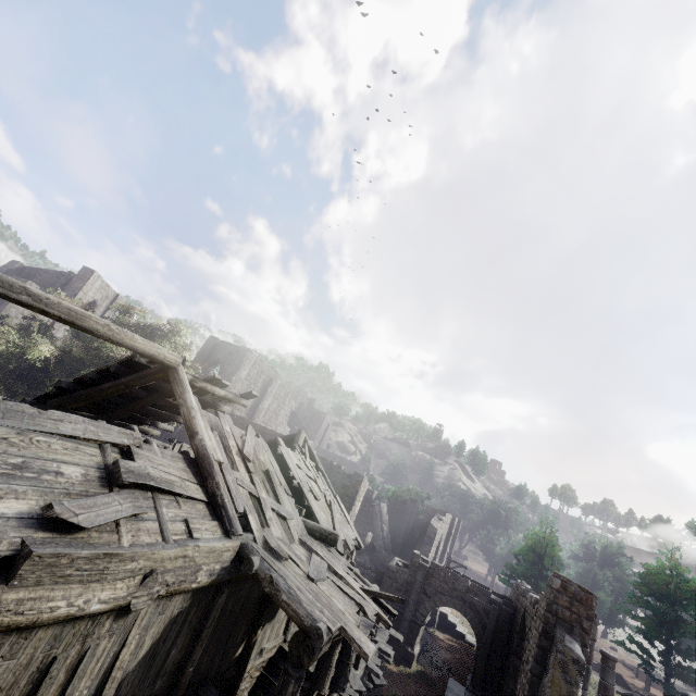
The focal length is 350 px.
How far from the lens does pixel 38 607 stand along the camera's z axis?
161 inches

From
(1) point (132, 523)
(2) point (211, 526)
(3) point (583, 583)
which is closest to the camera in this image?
(1) point (132, 523)

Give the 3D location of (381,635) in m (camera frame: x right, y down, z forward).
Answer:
(1.44, 12.46, 15.08)

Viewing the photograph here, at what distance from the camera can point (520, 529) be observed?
61.7m

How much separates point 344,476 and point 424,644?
720 inches

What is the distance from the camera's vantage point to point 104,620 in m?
5.06

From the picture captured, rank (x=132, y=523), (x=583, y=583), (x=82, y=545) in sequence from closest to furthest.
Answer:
(x=82, y=545)
(x=132, y=523)
(x=583, y=583)

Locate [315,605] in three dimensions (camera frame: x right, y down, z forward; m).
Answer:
(-0.66, 5.29, 7.16)

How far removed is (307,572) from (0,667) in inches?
215

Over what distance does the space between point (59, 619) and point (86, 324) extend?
5.76 meters

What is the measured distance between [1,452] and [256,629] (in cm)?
758

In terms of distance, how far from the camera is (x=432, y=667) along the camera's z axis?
63.9 feet

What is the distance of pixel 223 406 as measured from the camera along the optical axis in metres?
14.2

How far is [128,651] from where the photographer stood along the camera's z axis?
5.49 m

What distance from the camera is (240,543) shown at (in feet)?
25.3

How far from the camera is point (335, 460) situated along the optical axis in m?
61.1

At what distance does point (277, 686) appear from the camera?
252 inches

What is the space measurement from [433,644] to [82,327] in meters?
27.2

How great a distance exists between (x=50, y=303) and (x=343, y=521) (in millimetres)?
12713

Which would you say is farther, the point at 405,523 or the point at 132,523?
the point at 405,523

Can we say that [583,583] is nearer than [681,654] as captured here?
No

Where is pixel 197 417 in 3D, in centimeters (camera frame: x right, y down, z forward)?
(-398, 182, 919)
